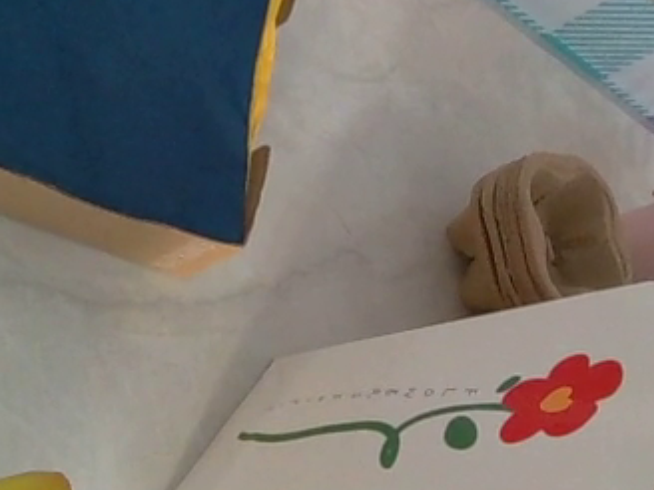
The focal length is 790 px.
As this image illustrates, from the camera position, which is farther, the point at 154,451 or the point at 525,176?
the point at 525,176

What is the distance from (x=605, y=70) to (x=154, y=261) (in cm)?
54.8

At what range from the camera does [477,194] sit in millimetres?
492

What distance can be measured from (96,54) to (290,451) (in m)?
0.20

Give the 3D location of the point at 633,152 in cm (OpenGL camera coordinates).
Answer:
(29.4, 8.9, -73.8)

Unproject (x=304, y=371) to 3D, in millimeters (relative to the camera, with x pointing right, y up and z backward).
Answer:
(-10, -59, -369)

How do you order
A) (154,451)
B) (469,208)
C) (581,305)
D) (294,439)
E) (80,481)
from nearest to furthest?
(581,305) → (294,439) → (80,481) → (154,451) → (469,208)

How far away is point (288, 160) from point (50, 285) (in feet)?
0.53

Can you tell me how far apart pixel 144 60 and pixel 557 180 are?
26.8cm

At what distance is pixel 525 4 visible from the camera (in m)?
0.69

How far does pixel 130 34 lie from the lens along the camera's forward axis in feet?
1.23

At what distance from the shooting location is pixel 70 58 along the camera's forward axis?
0.35 metres

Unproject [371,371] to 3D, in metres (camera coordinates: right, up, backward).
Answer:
(0.018, -0.051, -0.320)

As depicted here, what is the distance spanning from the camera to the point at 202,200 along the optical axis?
1.196 ft

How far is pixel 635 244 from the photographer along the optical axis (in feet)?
1.91

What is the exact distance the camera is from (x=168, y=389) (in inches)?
14.95

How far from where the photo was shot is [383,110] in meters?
0.53

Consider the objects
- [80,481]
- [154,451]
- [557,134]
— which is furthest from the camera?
[557,134]

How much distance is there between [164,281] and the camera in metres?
0.39

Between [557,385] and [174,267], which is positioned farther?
[174,267]

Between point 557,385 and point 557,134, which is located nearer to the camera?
point 557,385

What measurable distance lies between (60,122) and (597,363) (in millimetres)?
240
